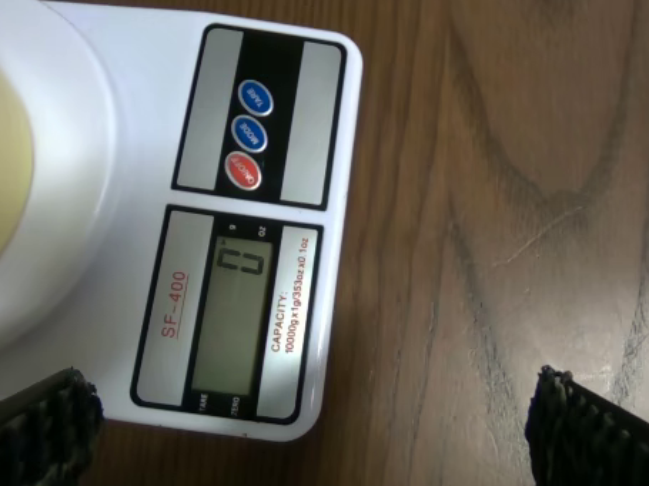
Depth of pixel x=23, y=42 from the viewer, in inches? It's 6.3 in away.
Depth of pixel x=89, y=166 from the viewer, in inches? It's 6.1 in away.
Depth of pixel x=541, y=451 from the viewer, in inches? It's 3.9 in away.
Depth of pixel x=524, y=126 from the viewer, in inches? It's 7.3 in away.
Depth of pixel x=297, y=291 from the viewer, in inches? It's 6.3 in away.
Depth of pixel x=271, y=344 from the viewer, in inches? It's 6.1 in away.
